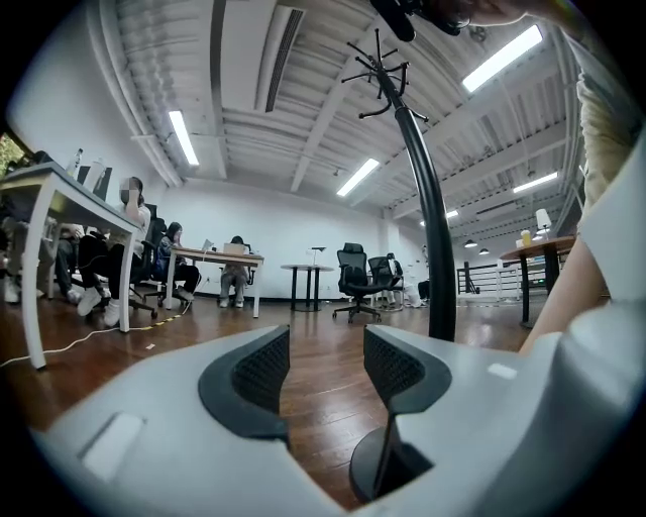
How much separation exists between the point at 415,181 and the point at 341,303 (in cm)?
349.3

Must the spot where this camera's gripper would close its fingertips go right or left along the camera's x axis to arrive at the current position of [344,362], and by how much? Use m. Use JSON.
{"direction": "right", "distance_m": 0.113}

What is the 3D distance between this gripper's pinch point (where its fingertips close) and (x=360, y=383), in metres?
0.74

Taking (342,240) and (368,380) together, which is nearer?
(368,380)

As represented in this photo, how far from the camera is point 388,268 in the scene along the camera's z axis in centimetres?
256.8

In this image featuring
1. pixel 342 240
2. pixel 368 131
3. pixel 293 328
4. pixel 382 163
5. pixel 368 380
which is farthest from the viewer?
pixel 342 240

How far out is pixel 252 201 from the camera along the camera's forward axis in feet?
10.47

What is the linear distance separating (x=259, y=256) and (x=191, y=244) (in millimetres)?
2138

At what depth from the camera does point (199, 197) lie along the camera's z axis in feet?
8.96

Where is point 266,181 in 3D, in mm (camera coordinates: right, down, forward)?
(-1380, -1750, 3341)

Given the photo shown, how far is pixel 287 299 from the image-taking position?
3.23 meters

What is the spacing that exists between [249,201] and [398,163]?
322.9 centimetres

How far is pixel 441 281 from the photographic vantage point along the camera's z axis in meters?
0.23

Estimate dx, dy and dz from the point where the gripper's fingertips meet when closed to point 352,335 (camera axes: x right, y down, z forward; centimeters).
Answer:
(25.1, 69.3, 116.2)

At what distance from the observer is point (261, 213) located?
3.24 m

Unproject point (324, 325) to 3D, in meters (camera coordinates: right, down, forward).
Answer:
(0.003, 0.803, 1.599)

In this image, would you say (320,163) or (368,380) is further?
(320,163)

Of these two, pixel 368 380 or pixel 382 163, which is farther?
pixel 382 163

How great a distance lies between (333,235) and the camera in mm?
3864

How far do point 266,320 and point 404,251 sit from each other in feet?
14.67

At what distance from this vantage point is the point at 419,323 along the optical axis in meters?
1.57

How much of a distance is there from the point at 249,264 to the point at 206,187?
2471mm

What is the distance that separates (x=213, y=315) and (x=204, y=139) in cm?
302.9

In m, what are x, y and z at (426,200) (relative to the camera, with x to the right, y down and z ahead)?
(0.208, -0.109, 0.267)

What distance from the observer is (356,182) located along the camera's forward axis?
2703 mm

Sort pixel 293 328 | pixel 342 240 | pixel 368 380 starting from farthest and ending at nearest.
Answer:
1. pixel 342 240
2. pixel 293 328
3. pixel 368 380

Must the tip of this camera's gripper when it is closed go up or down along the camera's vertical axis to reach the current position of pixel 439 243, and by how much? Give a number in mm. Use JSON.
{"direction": "up", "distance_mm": 72}
